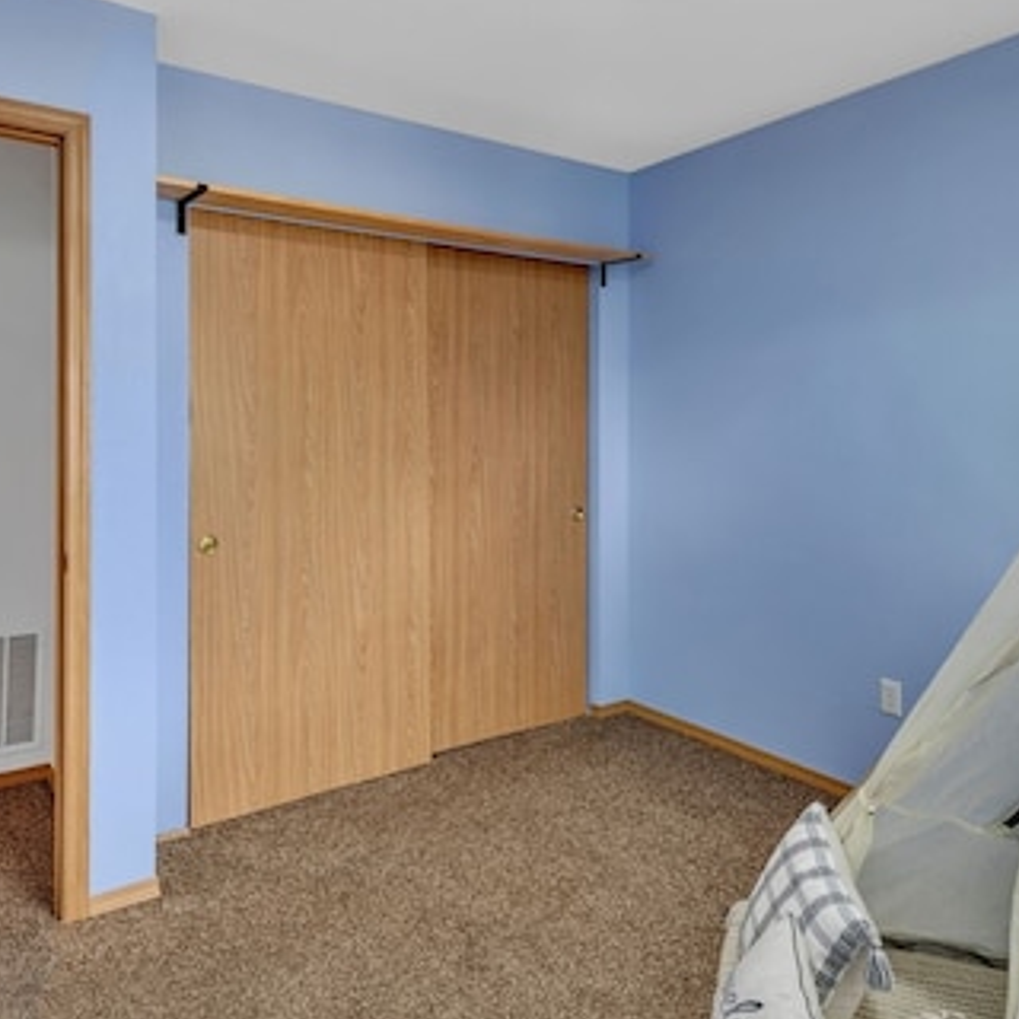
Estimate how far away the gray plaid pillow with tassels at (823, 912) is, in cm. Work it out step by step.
Opposite edges: (821, 803), (821, 999)
True size: about 33.3 cm
Size in the image = 999 - 803 = 196 px
Focal length: about 850 px
Depth = focal length * true size / size in the image = 850 * 33.3 / 196 = 144.4 cm
